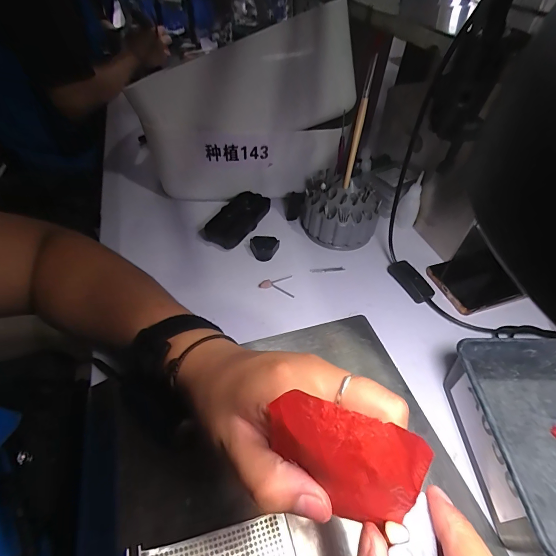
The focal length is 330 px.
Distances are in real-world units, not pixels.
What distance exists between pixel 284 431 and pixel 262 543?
0.428 ft

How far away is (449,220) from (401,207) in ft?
0.237

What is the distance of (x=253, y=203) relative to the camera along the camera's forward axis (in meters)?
0.491

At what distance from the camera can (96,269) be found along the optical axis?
0.316m

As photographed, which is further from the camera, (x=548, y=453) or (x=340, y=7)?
(x=340, y=7)

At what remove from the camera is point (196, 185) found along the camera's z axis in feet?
1.635

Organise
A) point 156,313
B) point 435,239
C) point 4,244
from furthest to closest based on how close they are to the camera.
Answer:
point 435,239 → point 4,244 → point 156,313

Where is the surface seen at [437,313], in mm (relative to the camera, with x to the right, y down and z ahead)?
(190, 42, 386)

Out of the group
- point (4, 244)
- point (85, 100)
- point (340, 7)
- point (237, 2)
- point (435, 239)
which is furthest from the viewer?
point (85, 100)

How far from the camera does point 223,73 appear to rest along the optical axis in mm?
430

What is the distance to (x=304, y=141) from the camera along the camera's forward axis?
1.451ft

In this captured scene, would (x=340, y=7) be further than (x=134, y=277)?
Yes

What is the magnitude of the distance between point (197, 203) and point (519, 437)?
482 millimetres

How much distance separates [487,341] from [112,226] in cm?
48.5

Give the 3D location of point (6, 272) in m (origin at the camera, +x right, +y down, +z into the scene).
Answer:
(-0.251, -0.005, 0.301)

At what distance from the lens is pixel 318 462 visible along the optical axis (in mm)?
154

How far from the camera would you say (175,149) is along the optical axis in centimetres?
45.1

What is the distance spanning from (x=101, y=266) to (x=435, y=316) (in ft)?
1.209

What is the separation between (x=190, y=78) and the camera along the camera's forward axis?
1.380 feet

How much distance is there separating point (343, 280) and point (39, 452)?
414 millimetres

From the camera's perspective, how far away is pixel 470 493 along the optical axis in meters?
0.265

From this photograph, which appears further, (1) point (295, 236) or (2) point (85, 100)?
(2) point (85, 100)

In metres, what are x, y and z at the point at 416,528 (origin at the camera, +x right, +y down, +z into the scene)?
(0.064, 0.115, 0.150)
